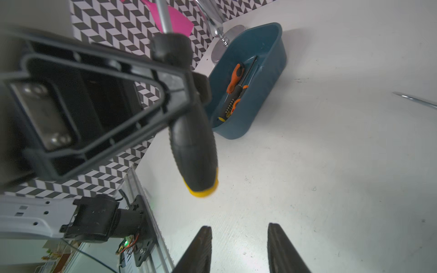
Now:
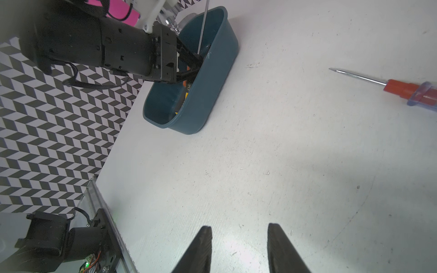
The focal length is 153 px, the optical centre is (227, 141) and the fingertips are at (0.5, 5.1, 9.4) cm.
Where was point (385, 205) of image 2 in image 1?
out of view
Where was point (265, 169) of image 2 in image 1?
[311, 184]
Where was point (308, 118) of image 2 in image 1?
[363, 140]
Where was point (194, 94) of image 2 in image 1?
[242, 104]
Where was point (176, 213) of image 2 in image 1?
[212, 212]
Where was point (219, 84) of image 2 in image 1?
[264, 96]
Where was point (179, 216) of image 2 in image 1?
[216, 215]
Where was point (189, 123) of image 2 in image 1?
[232, 128]
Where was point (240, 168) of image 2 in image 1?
[283, 179]
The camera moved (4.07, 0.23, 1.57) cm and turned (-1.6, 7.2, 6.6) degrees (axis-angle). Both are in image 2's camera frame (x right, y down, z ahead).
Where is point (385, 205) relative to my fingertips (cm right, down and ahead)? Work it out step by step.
Same point in image 1: out of view, so can't triangulate
Estimated depth ≈ 13.3 cm
Right of the camera ≈ 13.8 cm
Down from the camera ≈ 5.2 cm
From the fingertips = (right, down, depth) − fingertips = (13.8, 5.2, 13.3) − (0.5, 5.1, 9.4) = (13.3, 0.1, 3.9) cm
Would the fingertips close on that exact spot? no
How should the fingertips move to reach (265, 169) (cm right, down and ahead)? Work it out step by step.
Same point in image 1: (311, 184)
Lens distortion: small
Without the rotation = (311, 184) rotated by (1.6, -7.2, -6.6) degrees = (291, 169)
Disparity in x = 291 − 265 = 26 px
Pixels from centre = 291 − 227 = 64 px
Depth = (focal length × move right − pixels from centre × move ahead) ÷ disparity = (153 × 4.07 − 64 × 1.57) ÷ 26 = (622.71 − 100.48) ÷ 26 = 522.23 ÷ 26 = 20.1 cm
Right of the camera ≈ 4.9 cm
Down from the camera ≈ 3.3 cm
From the fingertips = (right, down, depth) − fingertips = (4.9, 3.3, 20.1) − (0.5, 5.1, 9.4) = (4.4, -1.8, 10.7) cm
Would the fingertips close on that exact spot? no
